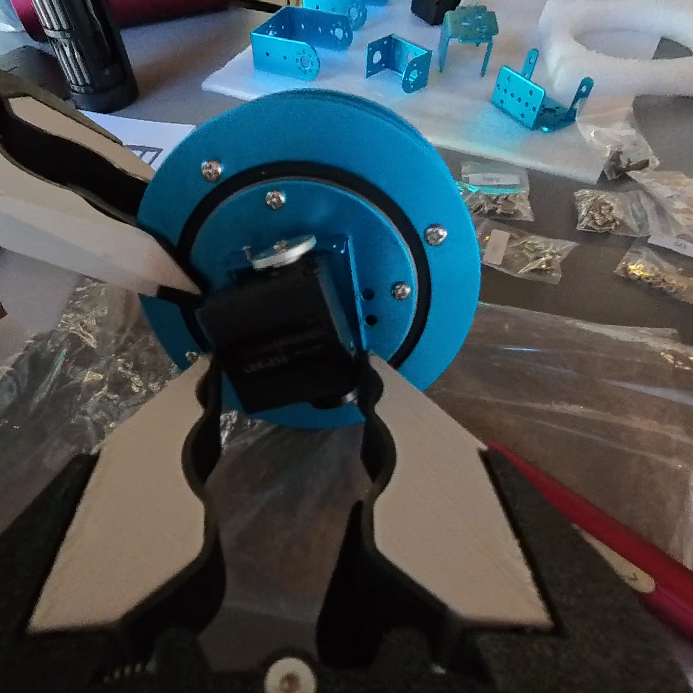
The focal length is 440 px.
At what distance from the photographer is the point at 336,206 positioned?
0.456 feet

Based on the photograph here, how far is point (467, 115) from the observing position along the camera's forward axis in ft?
1.169

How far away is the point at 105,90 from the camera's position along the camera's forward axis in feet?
1.197

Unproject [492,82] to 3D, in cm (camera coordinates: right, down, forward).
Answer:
(10.5, -19.4, 38.2)

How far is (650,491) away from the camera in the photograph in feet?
0.616

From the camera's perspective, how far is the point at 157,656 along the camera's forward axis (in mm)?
50

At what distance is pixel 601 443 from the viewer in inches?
7.88

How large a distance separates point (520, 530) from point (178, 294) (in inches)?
4.87

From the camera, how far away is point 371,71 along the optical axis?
0.388 metres

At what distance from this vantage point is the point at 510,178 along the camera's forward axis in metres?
0.314

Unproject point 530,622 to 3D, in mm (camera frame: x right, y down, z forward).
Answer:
(25, 39, 61)

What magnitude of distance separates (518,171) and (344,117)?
225 mm

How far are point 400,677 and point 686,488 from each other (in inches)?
7.52

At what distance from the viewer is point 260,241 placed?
146 millimetres

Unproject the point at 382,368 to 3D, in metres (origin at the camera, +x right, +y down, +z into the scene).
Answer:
(0.009, 0.007, 0.124)
